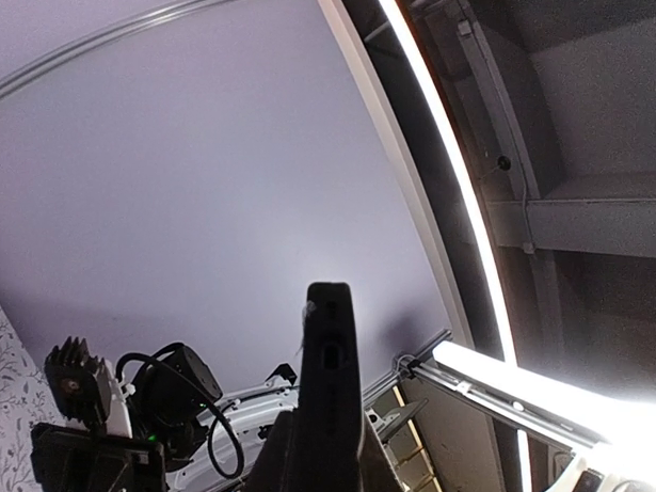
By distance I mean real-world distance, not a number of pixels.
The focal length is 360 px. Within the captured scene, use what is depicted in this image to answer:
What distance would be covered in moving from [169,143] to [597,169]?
2.560 m

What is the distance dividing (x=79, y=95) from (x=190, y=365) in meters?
0.617

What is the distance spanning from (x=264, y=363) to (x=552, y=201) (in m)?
2.048

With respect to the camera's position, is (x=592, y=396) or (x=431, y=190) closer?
(x=592, y=396)

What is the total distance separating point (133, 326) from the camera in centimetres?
64.9

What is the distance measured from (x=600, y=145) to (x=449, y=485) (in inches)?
205.66

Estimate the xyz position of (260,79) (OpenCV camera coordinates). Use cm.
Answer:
(-14.5, -36.2, 72.7)

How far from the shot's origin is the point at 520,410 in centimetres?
58.8

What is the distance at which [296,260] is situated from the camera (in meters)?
0.794

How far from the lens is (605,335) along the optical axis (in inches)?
91.22

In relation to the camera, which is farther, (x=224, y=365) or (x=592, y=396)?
(x=224, y=365)

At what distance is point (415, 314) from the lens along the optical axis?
952 mm

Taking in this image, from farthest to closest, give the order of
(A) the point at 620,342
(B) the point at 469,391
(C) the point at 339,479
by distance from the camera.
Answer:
(A) the point at 620,342
(B) the point at 469,391
(C) the point at 339,479

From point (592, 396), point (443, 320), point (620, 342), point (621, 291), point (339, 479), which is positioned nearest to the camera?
point (339, 479)

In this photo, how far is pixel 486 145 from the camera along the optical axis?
2559 millimetres

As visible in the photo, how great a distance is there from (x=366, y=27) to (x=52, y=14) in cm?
243.0

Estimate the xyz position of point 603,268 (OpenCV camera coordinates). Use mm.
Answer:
(2021, 172, 2149)

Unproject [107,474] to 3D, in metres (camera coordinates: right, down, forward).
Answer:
(-0.136, 0.143, 0.167)

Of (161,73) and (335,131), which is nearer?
(161,73)

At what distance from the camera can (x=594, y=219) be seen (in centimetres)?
175.9

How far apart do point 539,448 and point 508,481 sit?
124.5 cm

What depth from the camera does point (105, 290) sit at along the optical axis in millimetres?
620

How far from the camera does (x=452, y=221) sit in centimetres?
283.5
